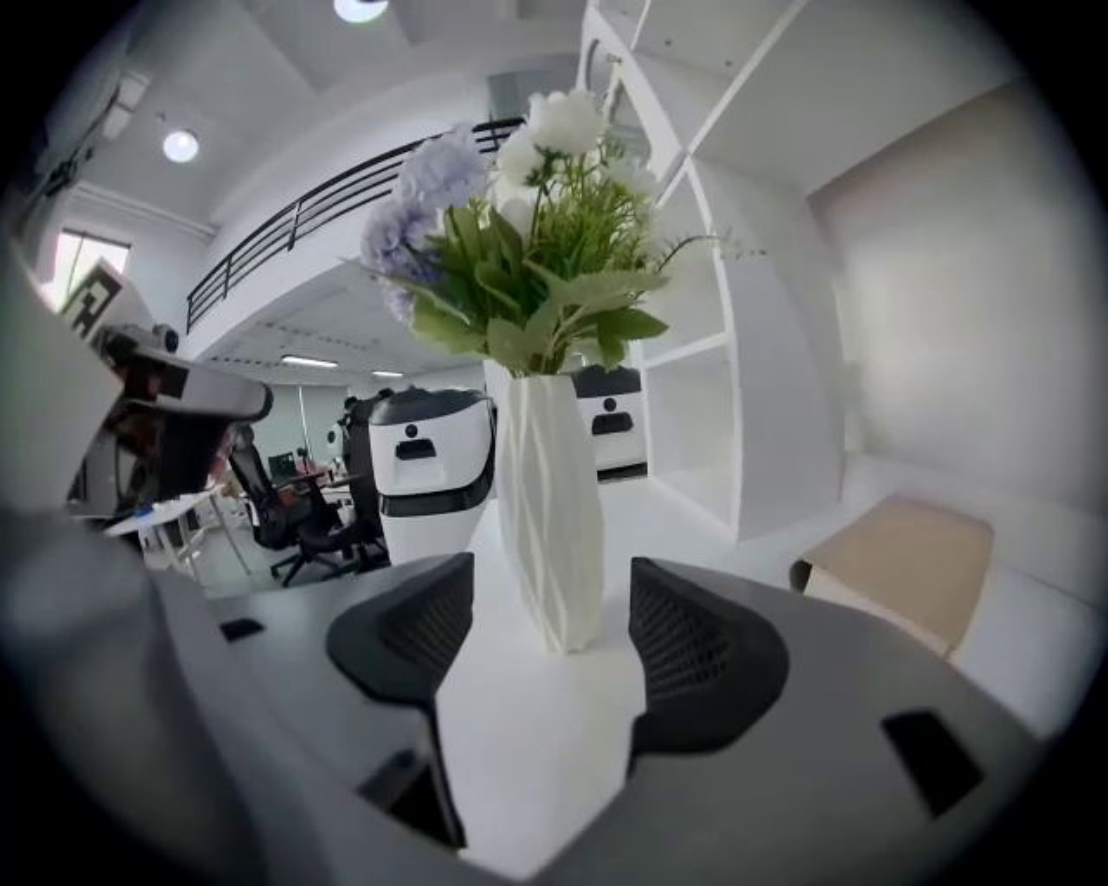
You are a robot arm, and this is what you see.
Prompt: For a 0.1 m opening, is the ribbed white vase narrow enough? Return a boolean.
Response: True

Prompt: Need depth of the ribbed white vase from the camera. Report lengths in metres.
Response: 0.165 m

